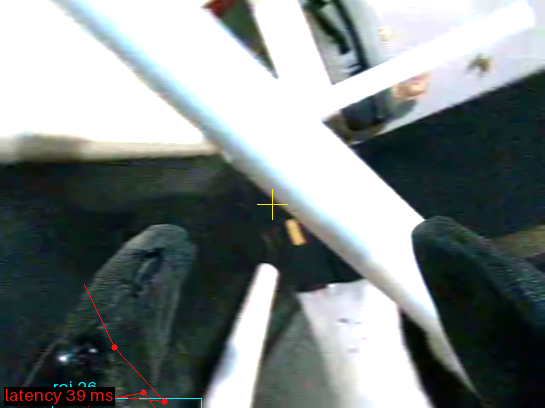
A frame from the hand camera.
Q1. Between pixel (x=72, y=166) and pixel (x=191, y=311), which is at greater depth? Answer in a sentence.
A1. Of pixel (x=72, y=166) and pixel (x=191, y=311), the one farther from the camera is pixel (x=191, y=311).

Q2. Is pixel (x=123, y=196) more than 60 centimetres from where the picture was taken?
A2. no

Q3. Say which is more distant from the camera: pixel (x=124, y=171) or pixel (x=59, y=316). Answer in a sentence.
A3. From the camera's viewpoint, the farther of pixel (x=124, y=171) and pixel (x=59, y=316) is pixel (x=124, y=171).

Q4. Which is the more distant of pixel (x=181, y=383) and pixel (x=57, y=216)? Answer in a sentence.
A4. In this photo, of pixel (x=181, y=383) and pixel (x=57, y=216), the more distant one is pixel (x=181, y=383).

